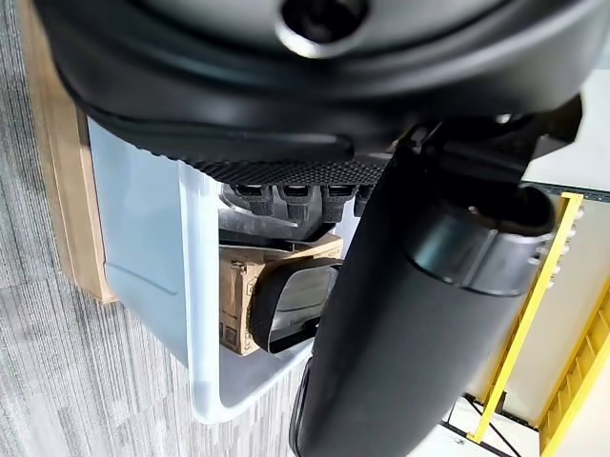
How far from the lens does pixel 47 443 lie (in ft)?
2.054

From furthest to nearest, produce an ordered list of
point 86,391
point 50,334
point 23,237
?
point 86,391 > point 50,334 > point 23,237

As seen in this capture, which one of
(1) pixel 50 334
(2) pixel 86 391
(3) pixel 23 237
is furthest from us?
(2) pixel 86 391

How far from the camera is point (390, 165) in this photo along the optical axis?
6.1 centimetres

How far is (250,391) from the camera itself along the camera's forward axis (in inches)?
15.15

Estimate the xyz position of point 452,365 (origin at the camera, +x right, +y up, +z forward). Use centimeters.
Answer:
(2.7, -2.5, 6.0)

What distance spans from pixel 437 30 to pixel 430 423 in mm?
80

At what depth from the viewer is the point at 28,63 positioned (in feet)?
1.491

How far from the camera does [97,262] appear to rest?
47.5 centimetres

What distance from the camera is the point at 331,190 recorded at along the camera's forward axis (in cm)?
15.6

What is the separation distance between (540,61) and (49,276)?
2.516 feet

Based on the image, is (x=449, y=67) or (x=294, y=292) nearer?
(x=449, y=67)

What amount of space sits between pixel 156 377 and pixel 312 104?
3.280 ft

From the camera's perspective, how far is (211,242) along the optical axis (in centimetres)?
27.9

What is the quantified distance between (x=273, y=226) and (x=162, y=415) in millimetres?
836

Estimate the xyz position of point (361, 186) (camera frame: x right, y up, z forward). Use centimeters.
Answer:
(2.1, 2.9, 15.0)

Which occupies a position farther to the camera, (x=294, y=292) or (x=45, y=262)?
(x=45, y=262)

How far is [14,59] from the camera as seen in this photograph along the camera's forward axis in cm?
43.7

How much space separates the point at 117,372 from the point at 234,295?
1.871ft

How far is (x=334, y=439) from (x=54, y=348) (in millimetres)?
784

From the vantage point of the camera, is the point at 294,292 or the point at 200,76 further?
the point at 294,292

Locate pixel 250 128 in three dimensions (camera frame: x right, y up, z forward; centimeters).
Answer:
(-1.4, 2.3, 5.7)

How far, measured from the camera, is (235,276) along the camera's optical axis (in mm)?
398
